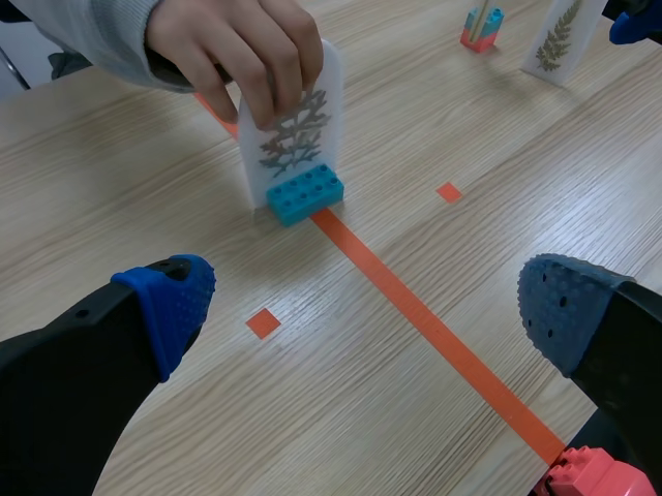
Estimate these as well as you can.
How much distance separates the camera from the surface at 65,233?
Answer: 0.358 m
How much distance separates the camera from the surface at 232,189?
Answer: 0.389 m
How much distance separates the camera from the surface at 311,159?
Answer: 0.361 m
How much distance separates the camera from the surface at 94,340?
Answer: 0.073 m
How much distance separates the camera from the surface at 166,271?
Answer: 0.095 m
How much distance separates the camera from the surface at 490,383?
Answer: 0.300 m
